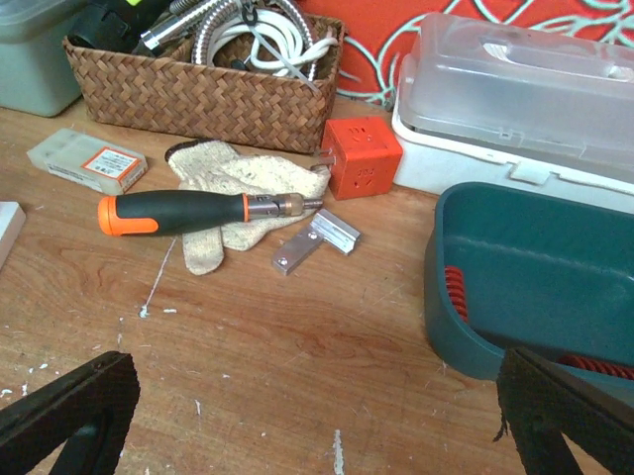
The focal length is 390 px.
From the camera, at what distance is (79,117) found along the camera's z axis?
16.66 inches

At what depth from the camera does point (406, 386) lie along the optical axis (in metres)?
0.279

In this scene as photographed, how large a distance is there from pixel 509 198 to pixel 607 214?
8.6cm

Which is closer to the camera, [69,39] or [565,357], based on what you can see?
[565,357]

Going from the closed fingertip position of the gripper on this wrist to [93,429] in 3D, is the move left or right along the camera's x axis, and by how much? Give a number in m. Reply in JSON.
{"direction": "left", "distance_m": 0.049}

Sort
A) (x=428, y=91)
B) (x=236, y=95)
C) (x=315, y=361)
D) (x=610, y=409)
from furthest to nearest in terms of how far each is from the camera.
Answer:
(x=236, y=95) > (x=428, y=91) > (x=315, y=361) > (x=610, y=409)

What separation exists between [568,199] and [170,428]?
0.395 metres

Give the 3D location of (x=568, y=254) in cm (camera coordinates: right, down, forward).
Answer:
(24.4, 1.8, 36.5)

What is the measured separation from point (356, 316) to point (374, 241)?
0.268 feet

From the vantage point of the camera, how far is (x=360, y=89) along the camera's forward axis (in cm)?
54.2

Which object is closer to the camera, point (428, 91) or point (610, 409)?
point (610, 409)

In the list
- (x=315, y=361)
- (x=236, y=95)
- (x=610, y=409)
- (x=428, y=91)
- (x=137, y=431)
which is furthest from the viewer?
(x=236, y=95)

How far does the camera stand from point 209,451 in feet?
0.780

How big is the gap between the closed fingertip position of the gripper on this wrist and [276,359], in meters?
0.195

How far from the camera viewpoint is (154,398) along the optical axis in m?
0.253

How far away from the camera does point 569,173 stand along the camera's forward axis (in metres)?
0.351

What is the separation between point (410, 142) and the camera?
36.3cm

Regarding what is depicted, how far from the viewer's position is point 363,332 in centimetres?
30.2

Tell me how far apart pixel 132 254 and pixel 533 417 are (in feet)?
1.026

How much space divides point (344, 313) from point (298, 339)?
4.4 cm

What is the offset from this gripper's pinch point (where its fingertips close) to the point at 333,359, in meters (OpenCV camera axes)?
(0.014, 0.059, 0.190)

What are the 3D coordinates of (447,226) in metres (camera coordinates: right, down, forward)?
(0.124, -0.009, 0.358)

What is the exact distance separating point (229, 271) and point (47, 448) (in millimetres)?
257

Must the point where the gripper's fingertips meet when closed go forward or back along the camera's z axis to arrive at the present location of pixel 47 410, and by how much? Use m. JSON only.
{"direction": "back", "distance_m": 0.029}

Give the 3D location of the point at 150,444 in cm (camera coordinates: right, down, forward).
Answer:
(-10.1, 13.0, 23.6)

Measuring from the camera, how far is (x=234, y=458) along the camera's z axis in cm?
23.7
